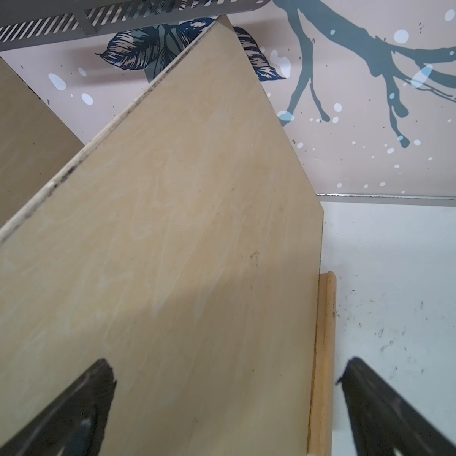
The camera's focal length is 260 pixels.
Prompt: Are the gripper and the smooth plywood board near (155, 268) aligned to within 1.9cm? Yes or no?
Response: no

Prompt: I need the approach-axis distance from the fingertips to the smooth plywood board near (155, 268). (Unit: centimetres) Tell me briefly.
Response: 5.8cm more.

